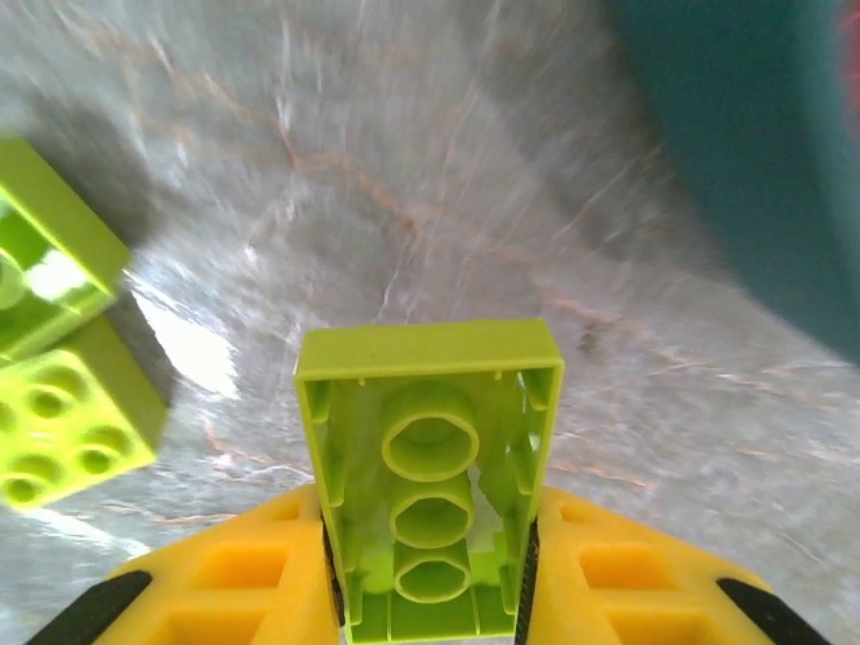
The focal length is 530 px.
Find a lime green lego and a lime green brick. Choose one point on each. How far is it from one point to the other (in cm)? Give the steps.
Lime green lego: pixel (427, 417), depth ≈ 7.0 cm
Lime green brick: pixel (82, 413), depth ≈ 10.8 cm
Difference in the image plane ≈ 7.1 cm
Depth difference = 10.8 − 7.0 = 3.8 cm
Straight-line distance = √(difference in the image plane² + depth difference²) = √(7.1² + 3.8²) = 8.1 cm
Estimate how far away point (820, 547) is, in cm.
23.5
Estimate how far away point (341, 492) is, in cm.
7.5
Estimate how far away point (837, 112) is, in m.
0.064
